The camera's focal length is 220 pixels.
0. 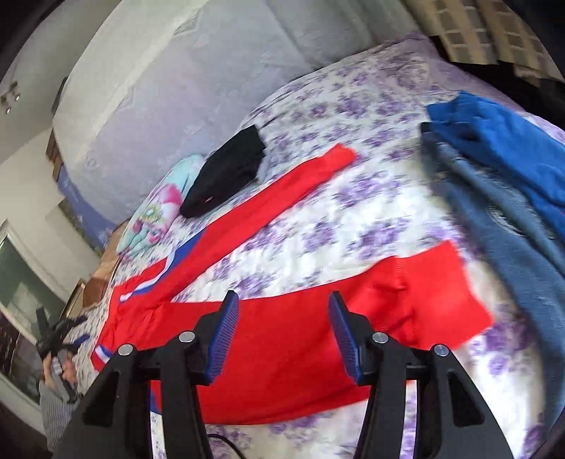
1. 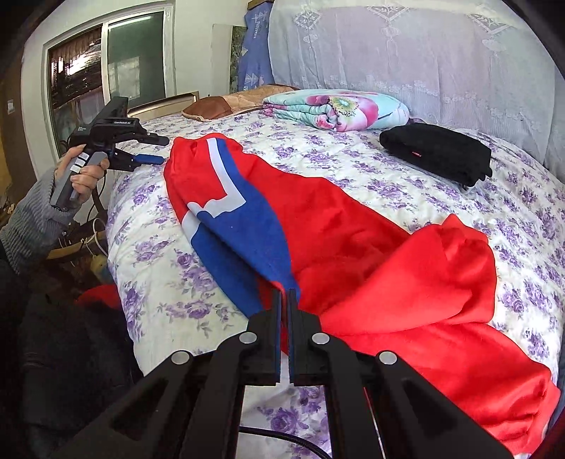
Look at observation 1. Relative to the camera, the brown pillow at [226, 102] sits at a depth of 75.6 centimetres.
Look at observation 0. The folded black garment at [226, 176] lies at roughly 48.3 centimetres from the camera.
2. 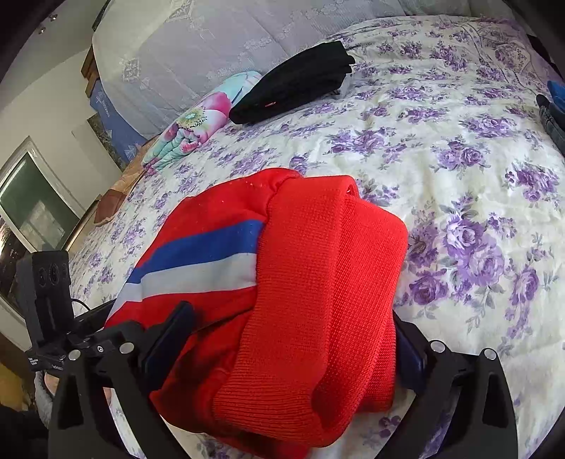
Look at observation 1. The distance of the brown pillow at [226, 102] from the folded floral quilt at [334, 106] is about 49.7 centimetres.
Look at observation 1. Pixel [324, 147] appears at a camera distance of 46.1 centimetres.
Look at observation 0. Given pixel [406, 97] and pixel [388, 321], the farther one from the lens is pixel [406, 97].
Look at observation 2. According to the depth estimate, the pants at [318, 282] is 8.1 centimetres from the camera.
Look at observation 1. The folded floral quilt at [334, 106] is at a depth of 51.4 centimetres.
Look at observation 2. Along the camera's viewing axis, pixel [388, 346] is 7.1 centimetres out.
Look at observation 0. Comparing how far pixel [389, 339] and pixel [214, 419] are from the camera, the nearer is pixel [389, 339].
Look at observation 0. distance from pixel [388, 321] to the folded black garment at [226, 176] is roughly 46.1 centimetres
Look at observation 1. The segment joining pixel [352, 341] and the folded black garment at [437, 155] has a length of 44.1 centimetres.
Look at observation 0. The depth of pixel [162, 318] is 29.8 centimetres.
